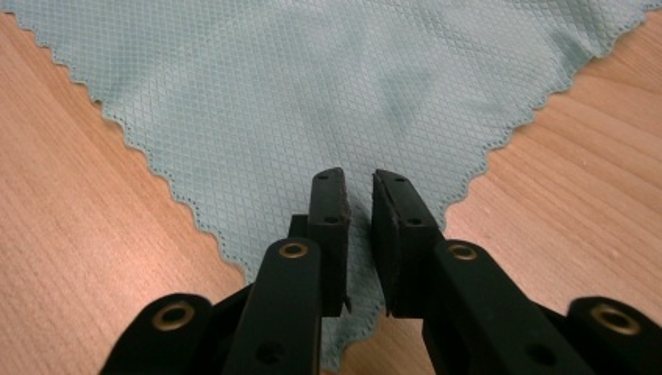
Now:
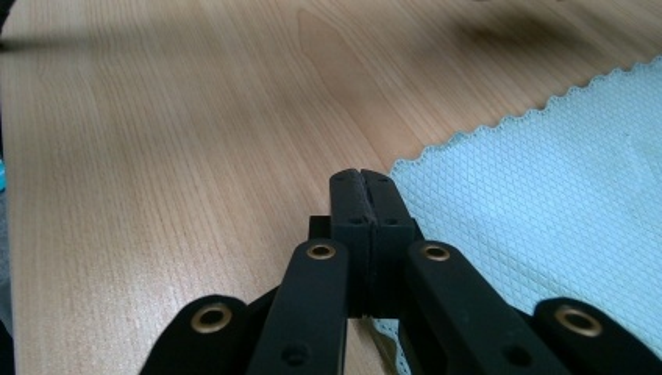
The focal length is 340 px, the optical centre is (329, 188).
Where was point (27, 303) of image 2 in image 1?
out of view
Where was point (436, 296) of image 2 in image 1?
on the gripper
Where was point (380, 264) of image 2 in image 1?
moved
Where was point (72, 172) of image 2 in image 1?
out of view
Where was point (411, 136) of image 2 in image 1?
out of view
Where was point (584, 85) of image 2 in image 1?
out of view
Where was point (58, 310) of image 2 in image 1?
out of view
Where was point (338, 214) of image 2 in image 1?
on the gripper
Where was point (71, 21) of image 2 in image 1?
out of view
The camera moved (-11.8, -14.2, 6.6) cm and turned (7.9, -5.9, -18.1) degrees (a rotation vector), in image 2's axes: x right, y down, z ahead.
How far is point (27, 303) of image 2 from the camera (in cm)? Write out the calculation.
Same point in image 1: out of view, so can't triangulate
Depth by eye ≈ 10.3 cm
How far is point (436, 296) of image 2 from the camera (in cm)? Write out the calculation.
Same point in image 1: it moves with the camera, so can't triangulate
Depth by eye ≈ 6.1 cm
